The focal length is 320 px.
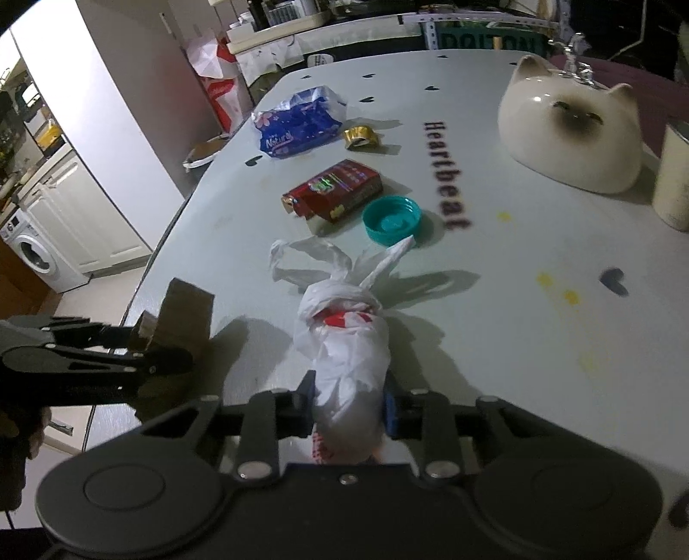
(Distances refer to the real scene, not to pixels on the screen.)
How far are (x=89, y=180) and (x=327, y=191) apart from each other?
150.1 cm

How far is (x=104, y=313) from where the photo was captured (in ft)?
4.92

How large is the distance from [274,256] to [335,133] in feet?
0.90

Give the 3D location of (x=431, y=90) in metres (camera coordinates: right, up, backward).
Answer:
(0.136, 0.357, -0.454)

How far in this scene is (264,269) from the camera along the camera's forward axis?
0.28 metres

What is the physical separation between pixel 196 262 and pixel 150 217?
1.26 meters

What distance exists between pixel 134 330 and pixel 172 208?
4.032 ft

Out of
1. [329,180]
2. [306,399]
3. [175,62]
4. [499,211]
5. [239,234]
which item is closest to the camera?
[306,399]

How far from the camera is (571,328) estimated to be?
18.5 centimetres

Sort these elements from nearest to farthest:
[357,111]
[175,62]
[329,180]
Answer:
[329,180] < [357,111] < [175,62]

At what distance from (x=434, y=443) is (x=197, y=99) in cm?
161.9

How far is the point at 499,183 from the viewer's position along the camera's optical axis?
282mm

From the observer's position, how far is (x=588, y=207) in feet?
0.79

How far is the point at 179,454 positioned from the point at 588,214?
33.8cm

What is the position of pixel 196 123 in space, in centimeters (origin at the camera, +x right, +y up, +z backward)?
(-70.3, 79.2, -117.6)

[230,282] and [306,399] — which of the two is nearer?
[306,399]

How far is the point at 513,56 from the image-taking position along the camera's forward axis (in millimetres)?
545

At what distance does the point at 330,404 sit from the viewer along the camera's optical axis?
0.11 m

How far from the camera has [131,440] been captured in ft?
0.18

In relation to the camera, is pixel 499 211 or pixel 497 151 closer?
pixel 499 211

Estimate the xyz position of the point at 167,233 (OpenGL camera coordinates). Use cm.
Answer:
(-24.5, 8.7, -37.0)

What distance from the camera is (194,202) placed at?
0.39 meters

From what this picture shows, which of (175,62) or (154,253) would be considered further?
(175,62)
